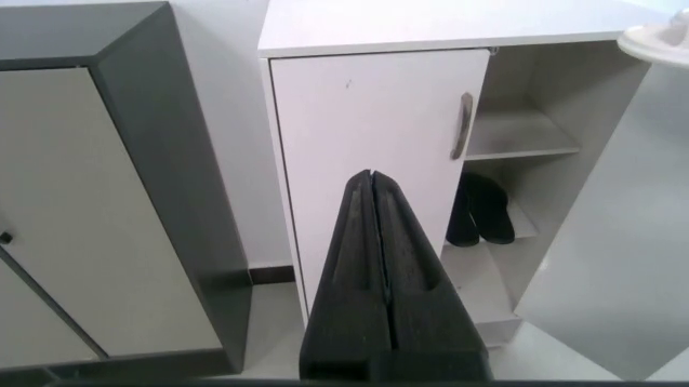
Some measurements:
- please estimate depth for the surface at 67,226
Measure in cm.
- 50 centimeters.
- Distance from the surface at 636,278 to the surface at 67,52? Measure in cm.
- 88 centimeters.
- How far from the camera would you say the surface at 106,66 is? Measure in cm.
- 39 centimeters.
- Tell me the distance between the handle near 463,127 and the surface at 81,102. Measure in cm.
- 46 centimeters.
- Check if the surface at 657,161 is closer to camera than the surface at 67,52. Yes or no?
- No.
